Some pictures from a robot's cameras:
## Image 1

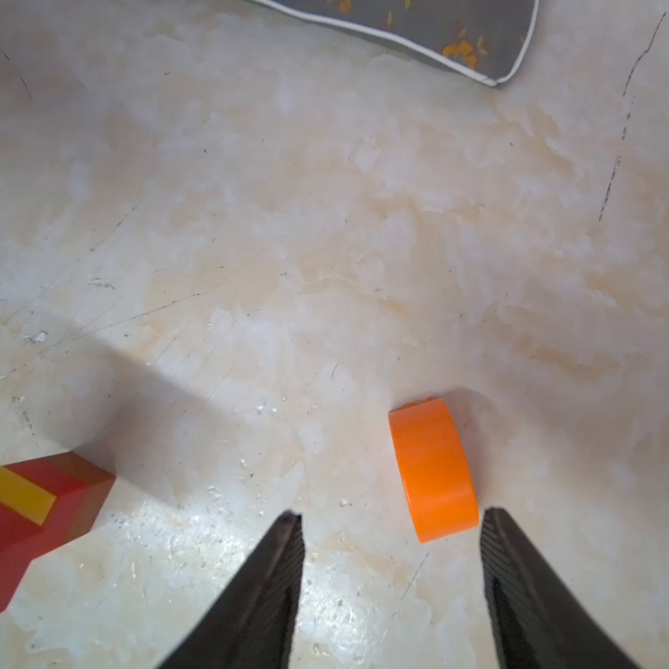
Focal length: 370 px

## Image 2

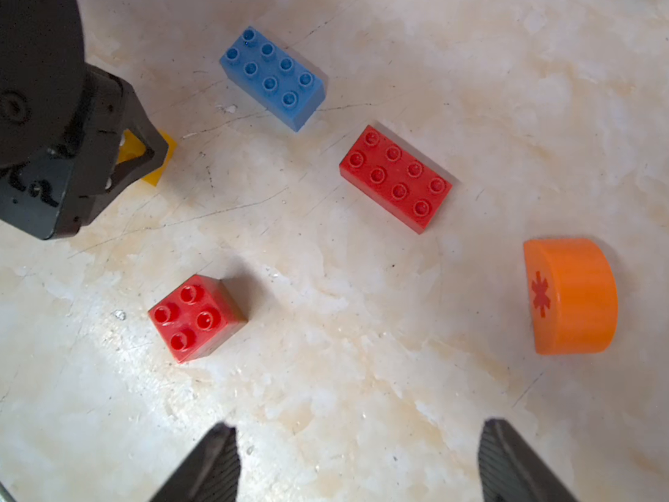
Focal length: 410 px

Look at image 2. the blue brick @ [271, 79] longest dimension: 6.9 cm
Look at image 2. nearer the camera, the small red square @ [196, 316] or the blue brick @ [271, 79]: the small red square
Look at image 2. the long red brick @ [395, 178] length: 6.5 cm
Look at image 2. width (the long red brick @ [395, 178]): 3.6 cm
